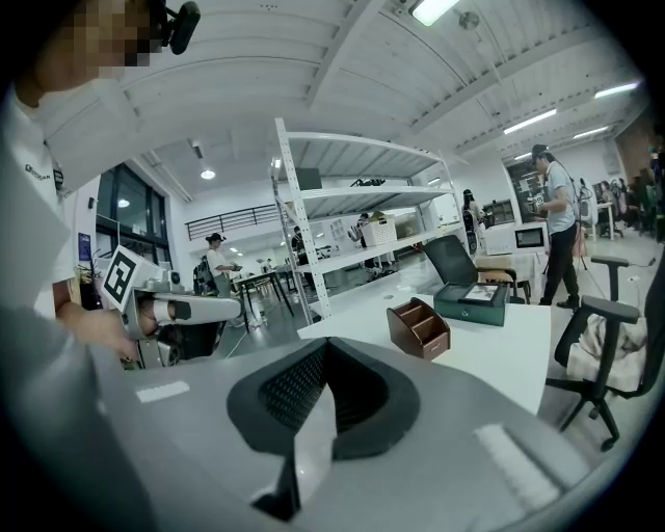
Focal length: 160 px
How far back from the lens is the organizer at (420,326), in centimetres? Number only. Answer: 36.4
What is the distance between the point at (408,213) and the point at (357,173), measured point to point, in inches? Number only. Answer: 28.5
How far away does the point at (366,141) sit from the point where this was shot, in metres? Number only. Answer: 1.044
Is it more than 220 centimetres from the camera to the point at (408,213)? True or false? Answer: false
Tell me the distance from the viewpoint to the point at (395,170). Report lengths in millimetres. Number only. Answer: 1742
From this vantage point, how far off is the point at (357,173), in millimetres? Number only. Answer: 1630
